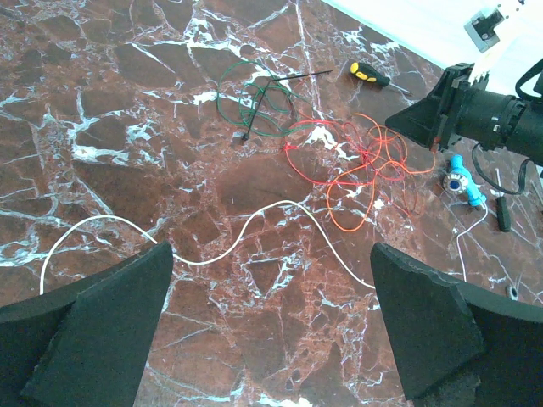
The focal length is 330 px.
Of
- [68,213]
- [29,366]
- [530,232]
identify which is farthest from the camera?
[530,232]

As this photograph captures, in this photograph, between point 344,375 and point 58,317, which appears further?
point 344,375

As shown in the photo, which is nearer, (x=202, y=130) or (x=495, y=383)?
(x=495, y=383)

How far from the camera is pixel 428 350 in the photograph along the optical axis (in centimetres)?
9.4

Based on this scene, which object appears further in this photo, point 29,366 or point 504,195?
point 504,195

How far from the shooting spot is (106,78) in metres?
0.354

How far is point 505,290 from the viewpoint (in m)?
0.567

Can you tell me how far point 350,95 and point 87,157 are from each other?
1.308ft

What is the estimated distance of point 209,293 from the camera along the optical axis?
33.4 centimetres

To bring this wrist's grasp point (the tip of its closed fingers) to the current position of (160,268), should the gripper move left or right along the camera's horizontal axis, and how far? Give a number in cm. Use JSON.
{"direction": "left", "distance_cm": 3.9}

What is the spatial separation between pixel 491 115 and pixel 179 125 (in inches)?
13.58

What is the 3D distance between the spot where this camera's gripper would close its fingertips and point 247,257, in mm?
221

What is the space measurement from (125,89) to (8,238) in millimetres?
187

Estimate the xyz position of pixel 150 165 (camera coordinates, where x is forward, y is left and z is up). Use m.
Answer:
(0.347, 0.128, 0.041)

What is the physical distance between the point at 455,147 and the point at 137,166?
0.581 m

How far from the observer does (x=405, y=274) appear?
109 mm

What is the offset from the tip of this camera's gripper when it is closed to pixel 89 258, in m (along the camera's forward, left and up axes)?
(0.145, 0.157, -0.030)

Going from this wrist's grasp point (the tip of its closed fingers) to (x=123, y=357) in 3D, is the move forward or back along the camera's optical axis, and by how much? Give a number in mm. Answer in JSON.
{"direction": "back", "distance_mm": 49}

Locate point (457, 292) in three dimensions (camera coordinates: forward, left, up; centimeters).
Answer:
(8.4, -4.7, -2.3)

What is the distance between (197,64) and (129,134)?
0.445 feet

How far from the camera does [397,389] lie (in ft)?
1.317

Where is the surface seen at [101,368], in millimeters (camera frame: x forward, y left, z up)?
(88, 46, -44)

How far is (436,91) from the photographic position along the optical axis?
396 mm

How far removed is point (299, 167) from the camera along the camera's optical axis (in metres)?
0.440

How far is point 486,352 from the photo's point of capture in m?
0.068

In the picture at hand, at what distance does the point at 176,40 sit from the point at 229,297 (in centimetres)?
31.9

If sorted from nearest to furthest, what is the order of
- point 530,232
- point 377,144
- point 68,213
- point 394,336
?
point 394,336, point 68,213, point 377,144, point 530,232
